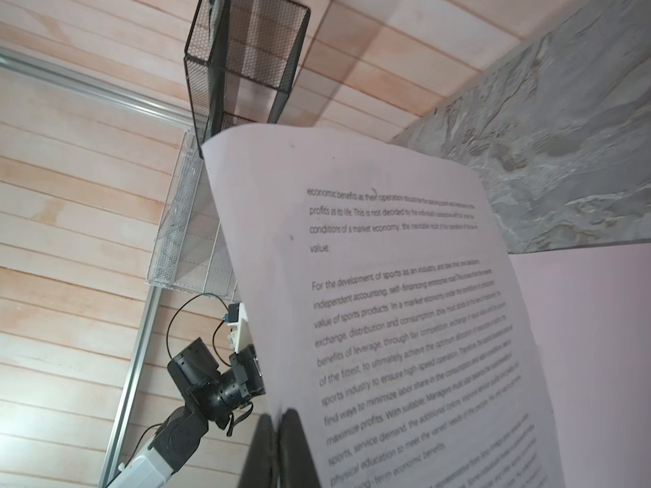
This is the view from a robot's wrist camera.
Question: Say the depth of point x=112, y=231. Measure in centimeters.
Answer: 70.9 cm

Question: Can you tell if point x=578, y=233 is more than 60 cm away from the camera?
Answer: Nope

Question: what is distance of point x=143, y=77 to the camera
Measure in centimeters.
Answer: 66.3 cm

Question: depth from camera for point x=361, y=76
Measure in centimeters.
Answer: 56.9 cm

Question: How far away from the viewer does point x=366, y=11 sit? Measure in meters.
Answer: 0.453 m

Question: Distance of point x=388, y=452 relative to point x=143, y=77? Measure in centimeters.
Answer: 82.4 cm

